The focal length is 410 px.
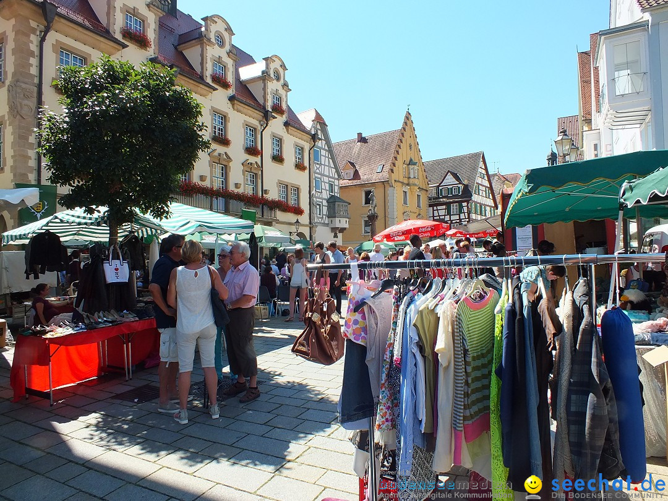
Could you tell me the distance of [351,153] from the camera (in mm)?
42406

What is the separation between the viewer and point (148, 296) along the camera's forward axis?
7910mm

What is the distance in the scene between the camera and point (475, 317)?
2.31 m

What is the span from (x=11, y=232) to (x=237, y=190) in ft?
46.7

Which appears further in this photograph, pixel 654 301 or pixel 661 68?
pixel 661 68

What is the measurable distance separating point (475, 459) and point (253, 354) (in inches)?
122

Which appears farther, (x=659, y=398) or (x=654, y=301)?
(x=654, y=301)

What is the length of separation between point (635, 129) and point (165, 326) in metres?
17.2

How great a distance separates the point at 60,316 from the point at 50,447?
256 cm

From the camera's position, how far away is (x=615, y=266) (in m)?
2.16

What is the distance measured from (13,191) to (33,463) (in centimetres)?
430

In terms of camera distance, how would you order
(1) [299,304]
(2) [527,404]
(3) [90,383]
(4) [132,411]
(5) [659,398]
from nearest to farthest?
(2) [527,404], (5) [659,398], (4) [132,411], (3) [90,383], (1) [299,304]

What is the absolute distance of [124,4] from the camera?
16656mm

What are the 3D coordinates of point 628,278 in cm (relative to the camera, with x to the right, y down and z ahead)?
(489, 46, 687)

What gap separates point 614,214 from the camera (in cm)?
746

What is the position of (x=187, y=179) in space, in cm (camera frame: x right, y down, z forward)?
(-691, -337, 1953)

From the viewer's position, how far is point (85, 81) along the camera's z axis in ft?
20.2

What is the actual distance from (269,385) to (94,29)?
1587cm

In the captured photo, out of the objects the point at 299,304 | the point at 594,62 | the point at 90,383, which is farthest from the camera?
the point at 594,62

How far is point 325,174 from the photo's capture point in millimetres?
31125

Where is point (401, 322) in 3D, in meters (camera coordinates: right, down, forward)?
(0.40, 0.42, 2.44)

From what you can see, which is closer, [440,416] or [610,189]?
[440,416]

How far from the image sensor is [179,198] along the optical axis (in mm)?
18984
